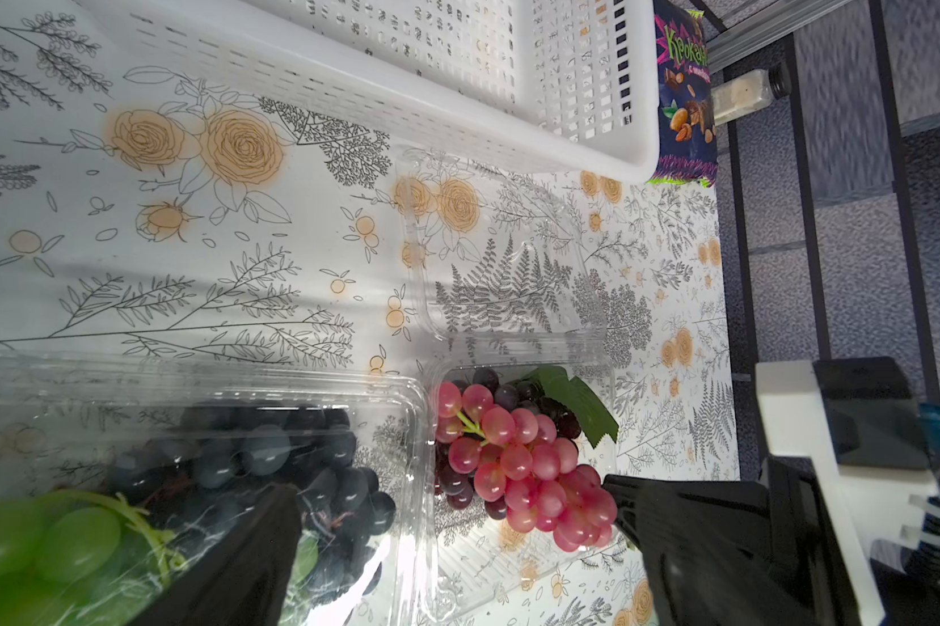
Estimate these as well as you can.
Query: Which way should the leaf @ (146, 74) slide to get farther from the centre of the photo, left or right?
Result: Left.
Query: To centre the leaf by extending the frame, which side should I extend, left or right?
Result: Left.
